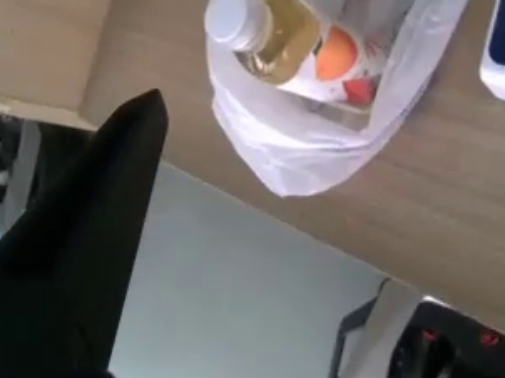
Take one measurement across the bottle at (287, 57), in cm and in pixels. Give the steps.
Actual span ≈ 5.8 cm
Endpoints: (271, 84), (315, 13)
Span in the image = √((315 - 271)² + (84 - 13)²) = 84 px
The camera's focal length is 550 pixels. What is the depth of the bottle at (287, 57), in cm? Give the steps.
Distance from the camera = focal length × actual span / span in the image = 550 × 5.8 / 84 = 38.0 cm
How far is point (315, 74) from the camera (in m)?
0.393
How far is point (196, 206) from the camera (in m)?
1.600
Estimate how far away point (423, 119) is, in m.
0.449
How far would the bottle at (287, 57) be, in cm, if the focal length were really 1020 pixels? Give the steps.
Distance from the camera = focal length × actual span / span in the image = 1020 × 5.8 / 84 = 70.4 cm
